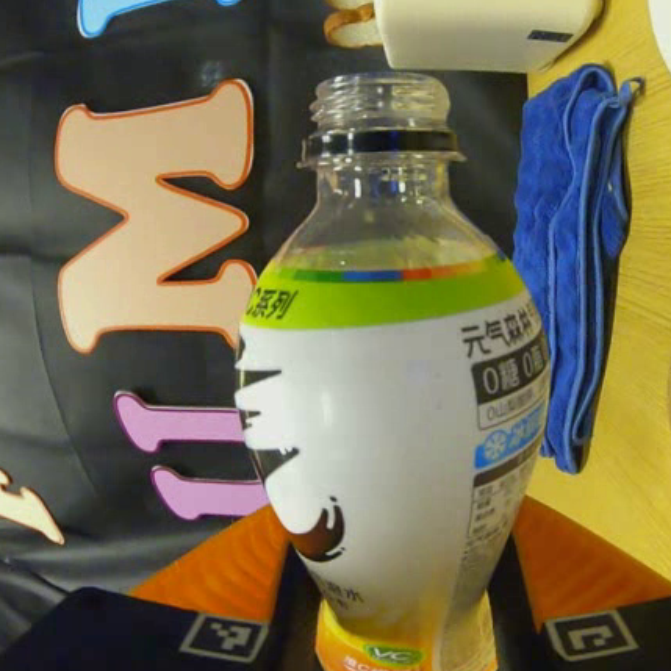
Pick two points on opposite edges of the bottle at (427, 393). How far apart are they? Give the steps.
Physical size: about 5.3 cm
Endpoints: (238, 371), (545, 407)
Apparent size = sqrt((545 - 238)^2 + (407 - 371)^2) = 309 px
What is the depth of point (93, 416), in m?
0.657
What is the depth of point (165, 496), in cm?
67.9
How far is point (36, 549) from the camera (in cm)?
67.8
